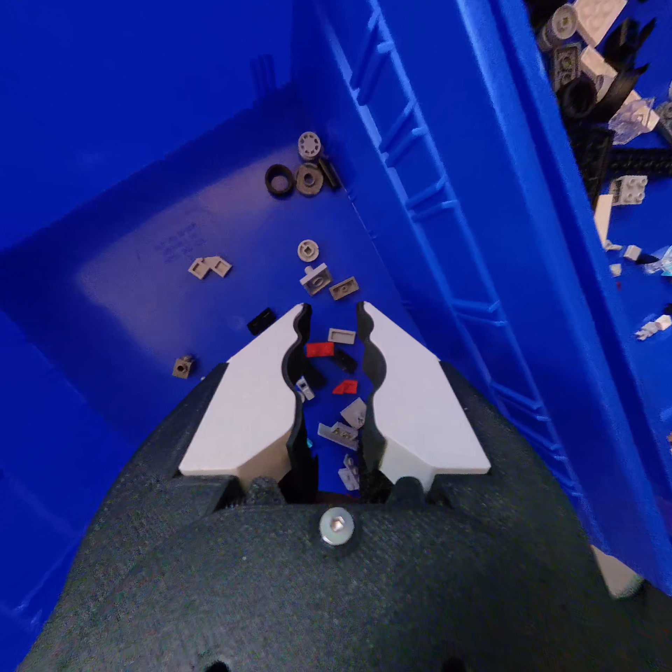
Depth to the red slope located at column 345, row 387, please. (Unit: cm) Approx. 17.6 centimetres.
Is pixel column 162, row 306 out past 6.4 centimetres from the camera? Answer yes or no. Yes.
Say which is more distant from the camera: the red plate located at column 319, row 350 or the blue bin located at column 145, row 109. The red plate.
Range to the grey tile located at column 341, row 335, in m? Approx. 0.169 metres.
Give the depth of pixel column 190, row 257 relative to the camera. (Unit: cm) Approx. 15.0 centimetres.
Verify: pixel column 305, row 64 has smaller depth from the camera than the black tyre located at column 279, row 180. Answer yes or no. Yes.
